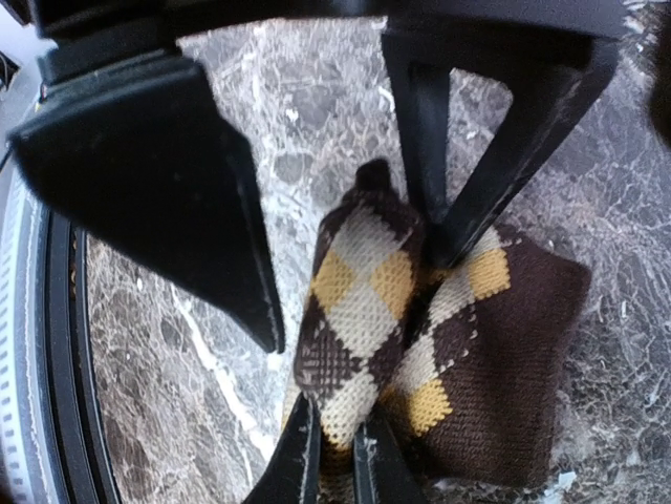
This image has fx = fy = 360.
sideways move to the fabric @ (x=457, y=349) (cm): 3.1 right
